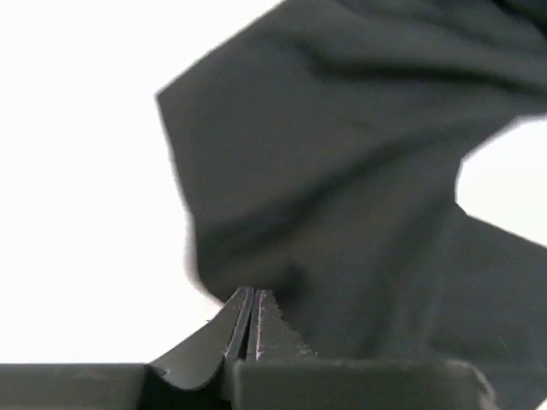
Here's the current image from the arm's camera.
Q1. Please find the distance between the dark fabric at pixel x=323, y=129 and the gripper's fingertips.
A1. 0.081 metres

